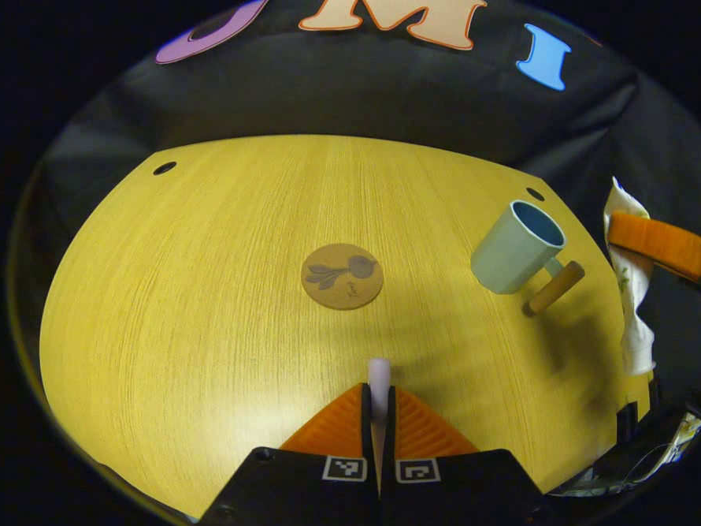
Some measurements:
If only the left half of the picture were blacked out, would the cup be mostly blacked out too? no
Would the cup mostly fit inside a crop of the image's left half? no
